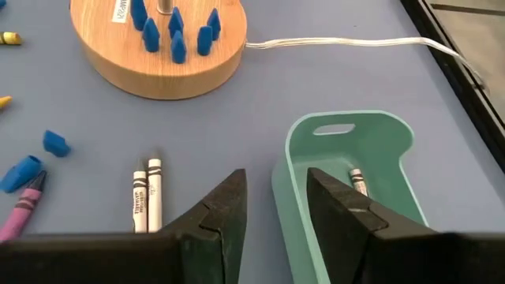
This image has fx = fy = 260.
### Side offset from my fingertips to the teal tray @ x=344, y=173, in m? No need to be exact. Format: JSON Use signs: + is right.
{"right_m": 0.07}

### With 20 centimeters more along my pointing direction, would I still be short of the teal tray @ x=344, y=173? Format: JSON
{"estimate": false}

